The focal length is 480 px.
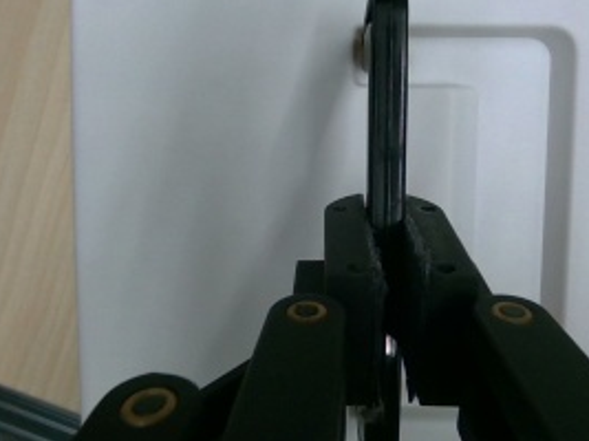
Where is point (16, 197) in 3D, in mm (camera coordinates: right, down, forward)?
(-120, -10, 219)

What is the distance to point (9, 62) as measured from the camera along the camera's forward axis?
0.210m

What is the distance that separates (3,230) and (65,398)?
8.0 centimetres

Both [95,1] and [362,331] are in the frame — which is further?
[95,1]

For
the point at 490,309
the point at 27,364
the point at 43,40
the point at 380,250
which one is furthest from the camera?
the point at 27,364

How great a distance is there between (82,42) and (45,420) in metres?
0.170

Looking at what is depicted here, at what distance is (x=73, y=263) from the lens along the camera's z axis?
0.220m

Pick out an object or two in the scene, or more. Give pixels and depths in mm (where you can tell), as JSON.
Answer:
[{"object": "thin handle", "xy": [389, 104], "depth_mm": 89}, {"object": "lid", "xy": [204, 104]}]

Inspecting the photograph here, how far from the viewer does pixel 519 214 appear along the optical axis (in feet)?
0.551

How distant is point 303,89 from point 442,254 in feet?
0.356

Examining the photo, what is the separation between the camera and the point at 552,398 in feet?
0.177

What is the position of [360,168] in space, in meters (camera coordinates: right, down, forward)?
(0.025, -0.019, 0.175)

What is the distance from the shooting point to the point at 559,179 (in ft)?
0.536

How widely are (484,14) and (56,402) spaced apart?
24.3cm

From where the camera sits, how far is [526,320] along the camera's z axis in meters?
0.068

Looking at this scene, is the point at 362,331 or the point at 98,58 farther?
the point at 98,58

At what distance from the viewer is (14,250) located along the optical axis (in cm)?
22.3

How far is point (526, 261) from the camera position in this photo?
6.82 inches
